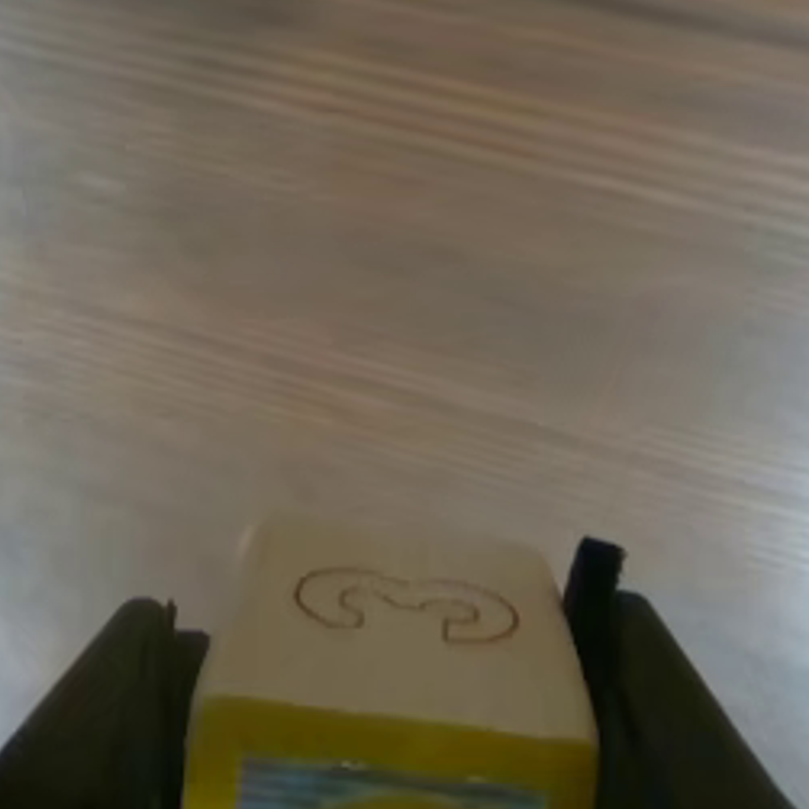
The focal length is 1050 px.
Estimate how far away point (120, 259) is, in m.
0.180
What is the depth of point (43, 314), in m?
0.191
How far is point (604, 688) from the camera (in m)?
0.075
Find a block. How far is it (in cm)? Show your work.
Pixel: (391, 726)
Endpoints: (198, 689), (584, 689)
Size in the image = 584 − 198 = 386 px
True size ≈ 2.8 cm
Depth = focal length × true size ÷ size in the image = 1050 × 2.8 ÷ 386 = 7.6 cm
